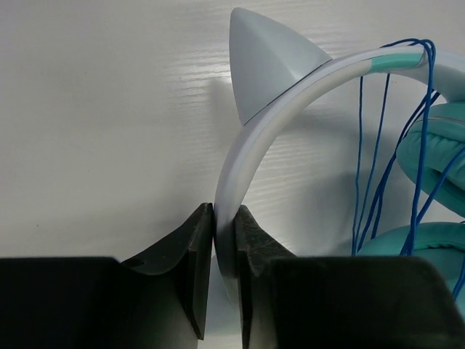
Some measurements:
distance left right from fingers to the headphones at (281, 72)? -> Right 1.0 inches
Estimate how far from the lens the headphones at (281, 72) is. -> Around 4.6 inches
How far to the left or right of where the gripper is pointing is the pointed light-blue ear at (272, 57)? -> Right 0.9 inches
